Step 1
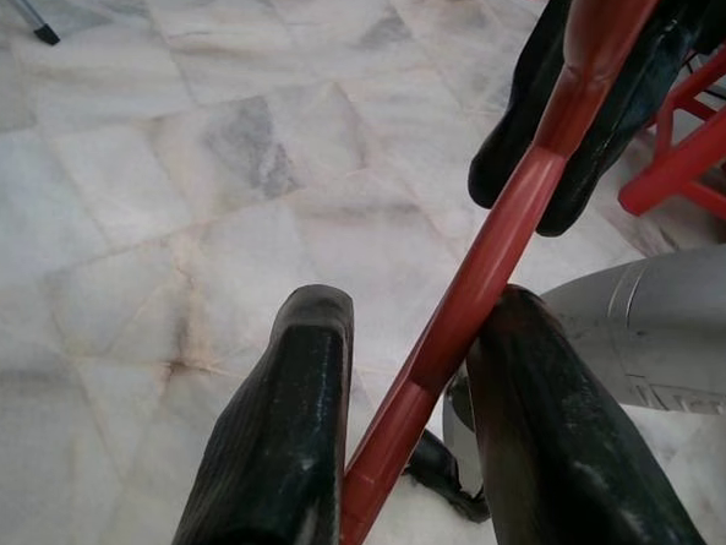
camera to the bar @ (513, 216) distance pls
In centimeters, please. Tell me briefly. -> It's 8.4 centimeters away.
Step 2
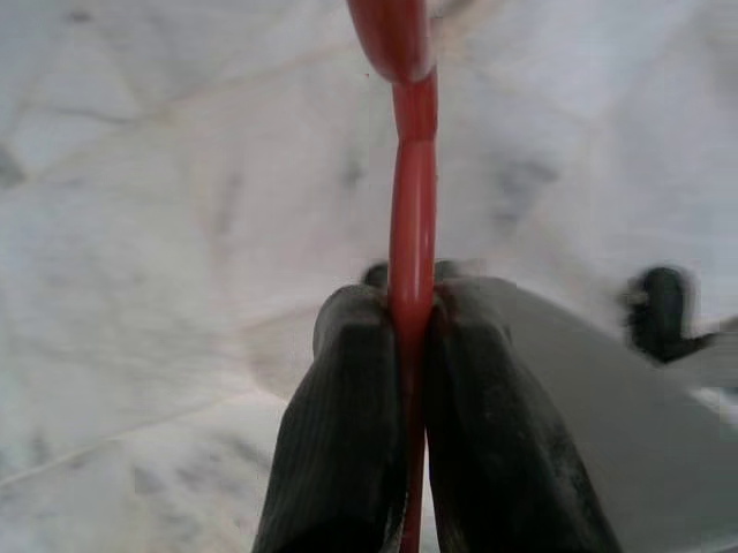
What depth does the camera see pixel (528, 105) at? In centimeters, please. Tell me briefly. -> Pixel (528, 105) sits about 60.2 centimeters away.
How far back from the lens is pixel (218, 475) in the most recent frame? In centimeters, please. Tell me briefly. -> Looks like 64.6 centimeters.
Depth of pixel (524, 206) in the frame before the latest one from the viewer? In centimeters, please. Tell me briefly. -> Around 8.4 centimeters.
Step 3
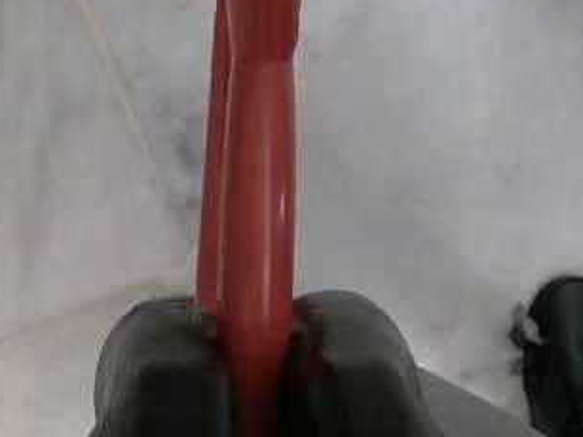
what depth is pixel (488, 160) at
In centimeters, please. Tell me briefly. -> Somewhere near 64.8 centimeters.
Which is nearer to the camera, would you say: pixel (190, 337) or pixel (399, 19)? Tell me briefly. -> Pixel (190, 337) is in front.
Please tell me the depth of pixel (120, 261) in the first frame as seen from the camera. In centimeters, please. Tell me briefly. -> 80.4 centimeters or so.
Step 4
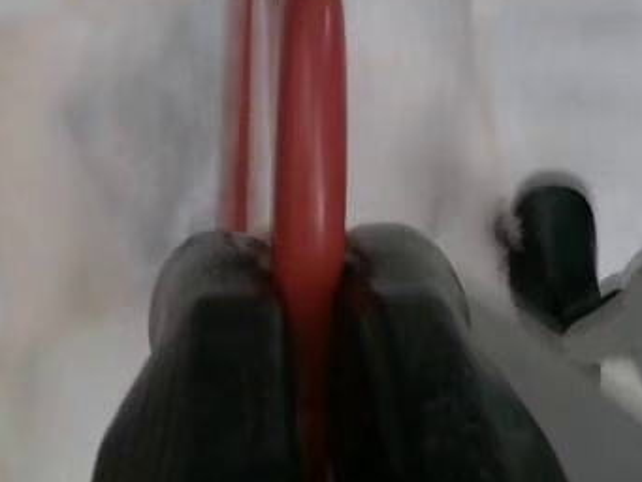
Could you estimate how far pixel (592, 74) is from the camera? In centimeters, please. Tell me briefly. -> Close to 63.5 centimeters.
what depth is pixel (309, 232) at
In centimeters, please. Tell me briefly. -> 8.2 centimeters.
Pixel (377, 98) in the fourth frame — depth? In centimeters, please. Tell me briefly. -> About 62.2 centimeters from the camera.
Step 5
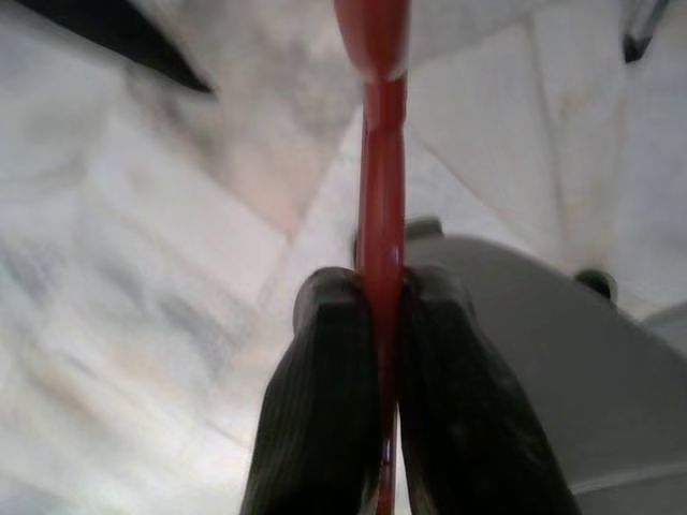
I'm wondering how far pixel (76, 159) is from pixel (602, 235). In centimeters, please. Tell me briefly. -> Around 75.0 centimeters, point to point.
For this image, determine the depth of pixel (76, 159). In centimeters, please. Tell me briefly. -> It's 62.0 centimeters away.
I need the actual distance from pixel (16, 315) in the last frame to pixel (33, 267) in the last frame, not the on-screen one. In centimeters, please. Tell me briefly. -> Best guess: 8.0 centimeters.
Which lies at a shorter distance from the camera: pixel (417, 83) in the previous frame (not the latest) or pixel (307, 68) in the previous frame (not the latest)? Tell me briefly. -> It looks like pixel (307, 68) in the previous frame (not the latest) is nearer.
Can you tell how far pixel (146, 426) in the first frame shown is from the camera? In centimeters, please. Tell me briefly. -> Its depth is about 69.5 centimeters.
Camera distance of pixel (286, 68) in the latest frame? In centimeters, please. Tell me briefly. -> Maybe 59.1 centimeters.
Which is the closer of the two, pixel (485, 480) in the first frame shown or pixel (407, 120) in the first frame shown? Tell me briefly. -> Pixel (485, 480) in the first frame shown, by the look of it.
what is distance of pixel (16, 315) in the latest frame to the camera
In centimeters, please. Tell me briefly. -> Its depth is about 65.0 centimeters.
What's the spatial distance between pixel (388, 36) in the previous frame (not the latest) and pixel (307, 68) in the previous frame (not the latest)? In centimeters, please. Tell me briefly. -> Looks like 55.4 centimeters.
